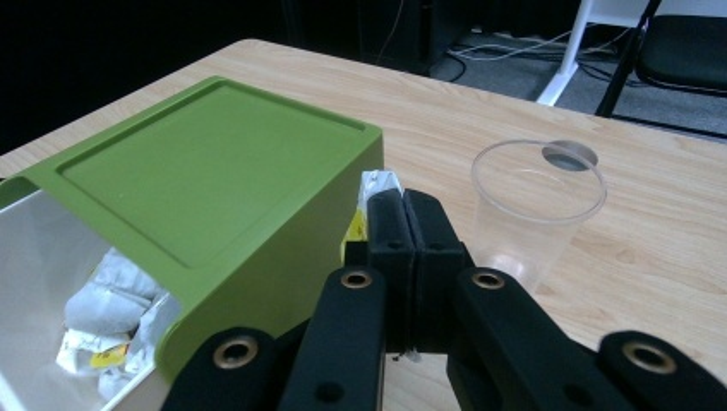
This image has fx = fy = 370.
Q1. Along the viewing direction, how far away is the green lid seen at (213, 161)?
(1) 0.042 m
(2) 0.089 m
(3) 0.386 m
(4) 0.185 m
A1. 4

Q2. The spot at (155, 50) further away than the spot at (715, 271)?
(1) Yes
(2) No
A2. 1

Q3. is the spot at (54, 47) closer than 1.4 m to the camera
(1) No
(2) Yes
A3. 2

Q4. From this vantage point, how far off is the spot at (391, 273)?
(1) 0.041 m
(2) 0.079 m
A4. 2

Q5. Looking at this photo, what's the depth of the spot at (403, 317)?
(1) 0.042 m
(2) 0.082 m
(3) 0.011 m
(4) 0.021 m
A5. 2

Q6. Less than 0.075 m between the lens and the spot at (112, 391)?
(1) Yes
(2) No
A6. 2

